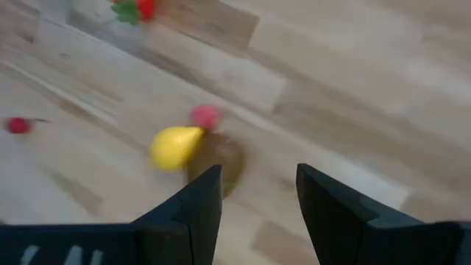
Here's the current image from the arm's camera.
**Question:** The pink berry seen at [204, 116] is how far from the camera in m? Use a full sentence.
**Answer:** The depth of the pink berry seen at [204, 116] is 0.23m.

**Question:** need width of the pink berry seen at [204, 116]
Measure in m. Use a full sentence.
**Answer:** Edge to edge, the pink berry seen at [204, 116] spans 0.03m.

